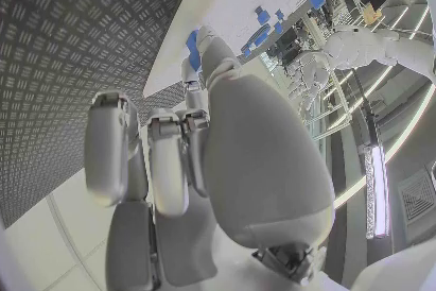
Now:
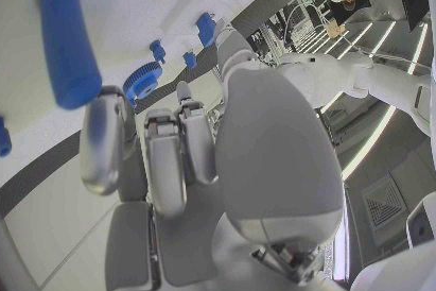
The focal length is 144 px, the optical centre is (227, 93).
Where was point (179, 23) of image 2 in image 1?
[293, 0]
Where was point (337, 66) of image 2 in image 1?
[373, 36]
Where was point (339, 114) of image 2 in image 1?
[378, 105]
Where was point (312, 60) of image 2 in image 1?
[355, 30]
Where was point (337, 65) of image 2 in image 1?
[373, 35]
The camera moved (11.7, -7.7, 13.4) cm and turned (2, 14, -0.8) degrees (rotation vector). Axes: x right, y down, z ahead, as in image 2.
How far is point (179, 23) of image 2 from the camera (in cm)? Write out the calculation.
Match in image 1: (293, 0)
Lens distortion: too large to triangulate
Estimated depth ~ 13.9 cm
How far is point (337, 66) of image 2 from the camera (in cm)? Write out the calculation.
Match in image 1: (373, 36)
Lens distortion: too large to triangulate
Estimated depth ~ 29.2 cm
